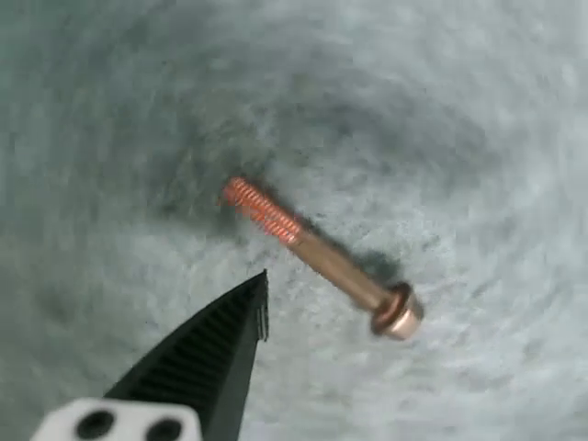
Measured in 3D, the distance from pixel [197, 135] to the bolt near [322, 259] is 5.4 cm.
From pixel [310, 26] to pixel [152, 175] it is 6.5 cm.
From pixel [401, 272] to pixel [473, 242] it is 2.5 cm.
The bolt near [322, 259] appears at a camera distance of 12.7 cm.
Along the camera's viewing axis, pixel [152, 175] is 13.0 cm out.
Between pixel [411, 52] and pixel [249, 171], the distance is 6.0 cm.
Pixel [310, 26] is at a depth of 12.2 cm.
